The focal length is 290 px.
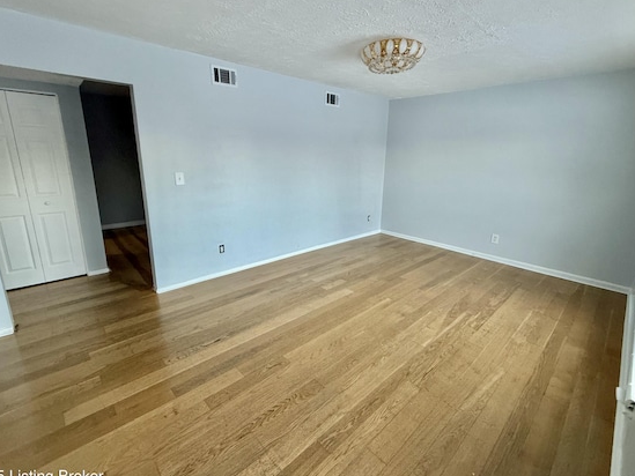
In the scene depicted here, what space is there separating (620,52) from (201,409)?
4.11 m

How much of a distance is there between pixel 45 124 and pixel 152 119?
53.3 inches

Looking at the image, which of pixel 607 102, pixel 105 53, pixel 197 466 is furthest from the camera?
pixel 607 102

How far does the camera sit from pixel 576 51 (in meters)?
2.24

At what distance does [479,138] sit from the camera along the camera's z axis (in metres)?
3.80

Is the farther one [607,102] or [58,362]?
[607,102]

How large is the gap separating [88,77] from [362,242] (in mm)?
3861

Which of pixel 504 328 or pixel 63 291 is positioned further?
pixel 63 291

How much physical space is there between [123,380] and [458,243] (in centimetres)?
423

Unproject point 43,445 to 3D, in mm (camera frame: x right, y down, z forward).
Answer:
(-1334, 1008, 1505)

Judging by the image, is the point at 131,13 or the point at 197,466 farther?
the point at 131,13

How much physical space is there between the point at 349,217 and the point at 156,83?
3.16 metres

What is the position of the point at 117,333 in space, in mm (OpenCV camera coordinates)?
(-1579, 747, 2375)

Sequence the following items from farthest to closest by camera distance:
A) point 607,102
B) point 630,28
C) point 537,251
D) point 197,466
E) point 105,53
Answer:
point 537,251
point 607,102
point 105,53
point 630,28
point 197,466

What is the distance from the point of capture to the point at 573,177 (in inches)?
124

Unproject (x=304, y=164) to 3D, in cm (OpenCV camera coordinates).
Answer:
(-16, -103, 391)

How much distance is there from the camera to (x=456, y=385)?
73.1 inches

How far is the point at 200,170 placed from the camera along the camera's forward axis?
302cm

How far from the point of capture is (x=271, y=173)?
11.8 ft

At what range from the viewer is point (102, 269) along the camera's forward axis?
3579 millimetres

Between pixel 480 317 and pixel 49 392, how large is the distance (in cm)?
320

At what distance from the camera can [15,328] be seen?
8.00 feet

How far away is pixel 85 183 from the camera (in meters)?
3.33
